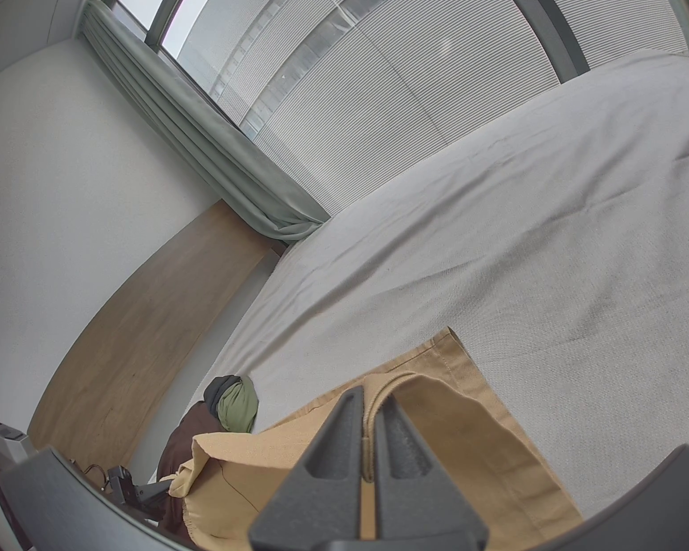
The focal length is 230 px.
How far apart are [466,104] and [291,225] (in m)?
0.98

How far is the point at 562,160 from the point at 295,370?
582mm

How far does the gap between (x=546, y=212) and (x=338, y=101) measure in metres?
0.96

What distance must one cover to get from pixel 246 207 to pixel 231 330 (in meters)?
0.60

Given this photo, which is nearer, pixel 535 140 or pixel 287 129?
pixel 535 140

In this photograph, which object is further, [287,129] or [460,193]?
[287,129]

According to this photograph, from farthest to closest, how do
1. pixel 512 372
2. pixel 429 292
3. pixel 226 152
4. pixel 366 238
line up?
pixel 226 152 → pixel 366 238 → pixel 429 292 → pixel 512 372

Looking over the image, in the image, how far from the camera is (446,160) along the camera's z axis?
0.62m

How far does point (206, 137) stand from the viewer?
3.095 ft

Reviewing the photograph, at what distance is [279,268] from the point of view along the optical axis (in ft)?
3.56

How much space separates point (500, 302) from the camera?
204 millimetres

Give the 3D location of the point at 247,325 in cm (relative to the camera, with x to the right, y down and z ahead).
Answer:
(-35.3, 18.2, 80.6)

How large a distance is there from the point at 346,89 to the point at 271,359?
1030mm

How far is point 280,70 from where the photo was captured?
31.88 inches

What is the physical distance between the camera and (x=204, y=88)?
940 mm

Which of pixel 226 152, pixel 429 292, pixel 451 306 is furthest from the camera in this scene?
pixel 226 152

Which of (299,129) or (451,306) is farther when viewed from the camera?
(299,129)

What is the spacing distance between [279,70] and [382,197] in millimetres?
786

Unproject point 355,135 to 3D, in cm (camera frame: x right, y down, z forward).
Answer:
(4.0, -62.5, 92.7)

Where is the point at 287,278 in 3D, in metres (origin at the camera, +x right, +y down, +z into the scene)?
(-0.223, 0.011, 0.885)

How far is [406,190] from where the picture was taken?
661 mm

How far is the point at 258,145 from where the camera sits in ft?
3.61

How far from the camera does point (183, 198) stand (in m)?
1.04
